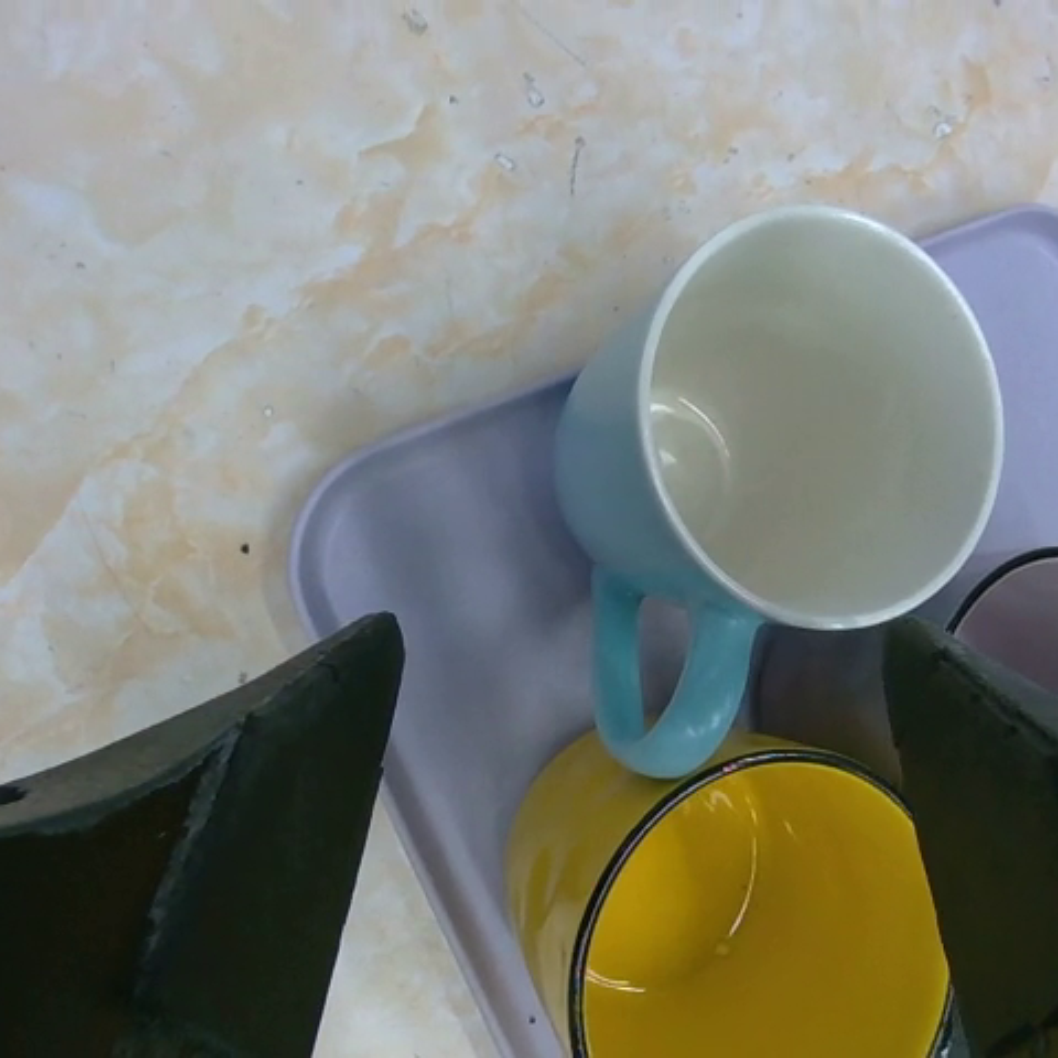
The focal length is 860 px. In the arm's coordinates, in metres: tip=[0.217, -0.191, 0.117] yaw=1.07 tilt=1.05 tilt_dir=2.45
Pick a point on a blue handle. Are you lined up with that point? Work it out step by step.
Blue handle: at (702, 710)
Going straight down, the gripper lands at: (533, 647)
Error right in the picture ≈ 0.015 m
Error up in the picture ≈ -0.012 m
Picture right, in the arm's axes = (cos(yaw), sin(yaw)) = (cos(1.07), sin(1.07)) = (0.480, 0.877)
Picture up, in the arm's axes = (-sin(yaw), cos(yaw)) = (-0.877, 0.480)
Move = error right * picture right + error up * picture up = 0.015 * (0.480, 0.877) + (-0.012) * (-0.877, 0.480) = (0.018, 0.007) m
Target = tip + move = (0.217, -0.191) + (0.018, 0.007) = (0.235, -0.184) m
Length of the move = sqrt(0.018^2 + 0.007^2) = 0.019 m
Lined up (within 0.02 m)? 0.019 < 0.02, so yes
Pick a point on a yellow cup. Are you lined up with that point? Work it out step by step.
Yellow cup: at (737, 909)
Going straight down, the gripper lands at: (533, 647)
Error right in the picture ≈ 0.059 m
Error up in the picture ≈ -0.075 m
Picture right, in the arm's axes = (cos(yaw), sin(yaw)) = (cos(1.07), sin(1.07)) = (0.480, 0.877)
Picture up, in the arm's axes = (-sin(yaw), cos(yaw)) = (-0.877, 0.480)
Move = error right * picture right + error up * picture up = 0.059 * (0.480, 0.877) + (-0.075) * (-0.877, 0.480) = (0.094, 0.016) m
Target = tip + move = (0.217, -0.191) + (0.094, 0.016) = (0.311, -0.175) m
Length of the move = sqrt(0.094^2 + 0.016^2) = 0.095 m
Lined up (within 0.02 m)? 0.095 >= 0.02, so no
